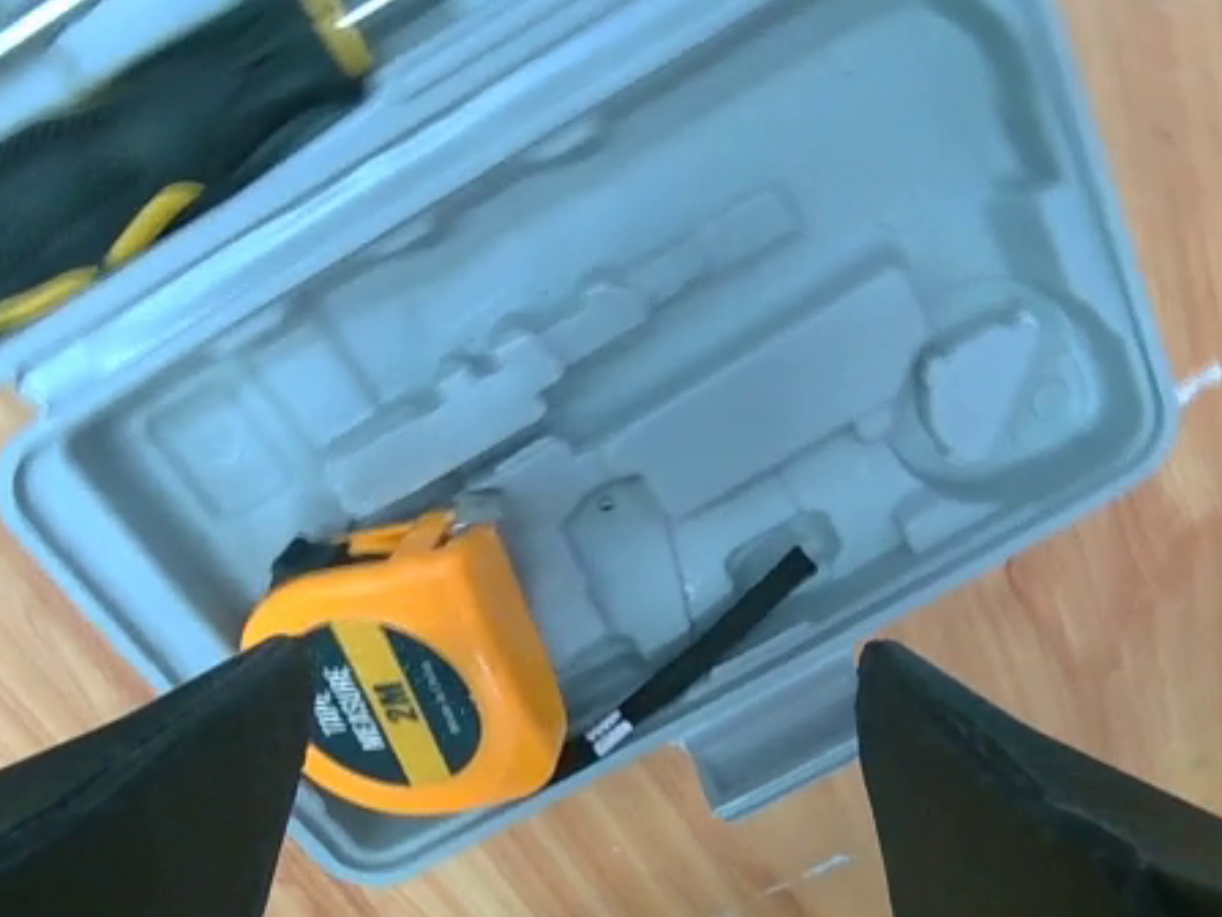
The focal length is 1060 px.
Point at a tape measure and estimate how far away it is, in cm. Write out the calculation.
Position in the image: (437, 700)
Edges: (353, 532), (454, 812)
Apparent size = √((454 − 353)² + (812 − 532)²) = 298 px
Actual size ≈ 5.9 cm
Distance from the camera = focal length × actual size ÷ apparent size = 1060 × 5.9 ÷ 298 = 21.0 cm
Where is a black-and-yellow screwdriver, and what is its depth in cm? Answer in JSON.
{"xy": [99, 178], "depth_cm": 16.4}
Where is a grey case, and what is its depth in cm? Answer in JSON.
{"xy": [710, 249], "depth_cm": 19.7}
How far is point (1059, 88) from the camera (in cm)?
18.3
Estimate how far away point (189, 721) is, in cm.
11.0
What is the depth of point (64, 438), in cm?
18.7
